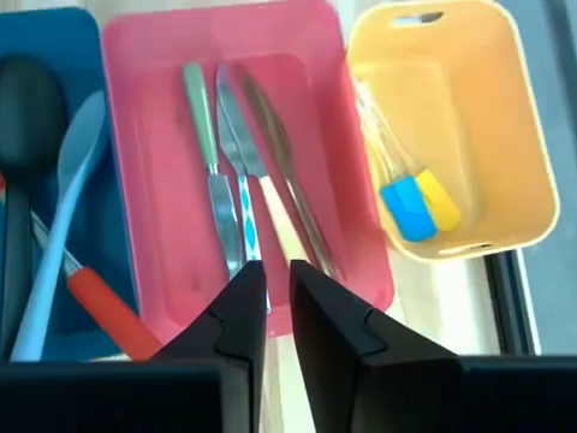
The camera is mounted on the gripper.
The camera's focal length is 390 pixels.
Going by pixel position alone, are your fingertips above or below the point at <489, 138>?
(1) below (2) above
(1)

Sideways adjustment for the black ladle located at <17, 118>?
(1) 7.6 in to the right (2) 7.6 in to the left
(2)

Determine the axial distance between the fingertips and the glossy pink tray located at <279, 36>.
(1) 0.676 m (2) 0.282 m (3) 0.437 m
(2)

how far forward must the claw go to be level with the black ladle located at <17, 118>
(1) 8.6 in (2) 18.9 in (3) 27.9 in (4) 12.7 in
(1)

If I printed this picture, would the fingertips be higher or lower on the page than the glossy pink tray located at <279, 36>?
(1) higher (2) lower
(2)

